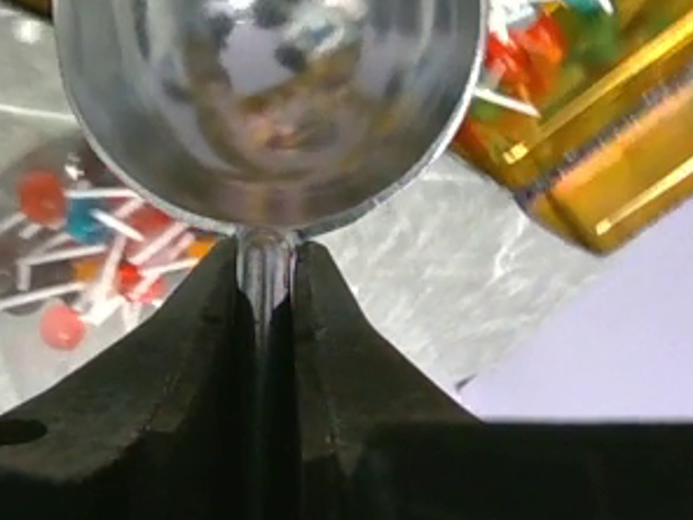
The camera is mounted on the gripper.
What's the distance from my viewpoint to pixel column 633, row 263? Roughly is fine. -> 0.78 m
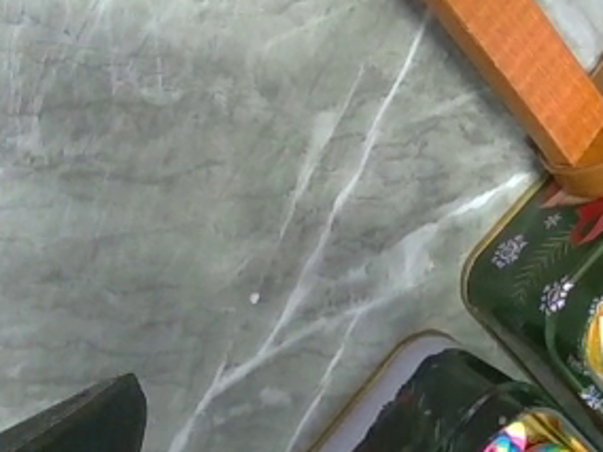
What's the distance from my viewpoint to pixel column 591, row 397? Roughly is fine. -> 0.21 m
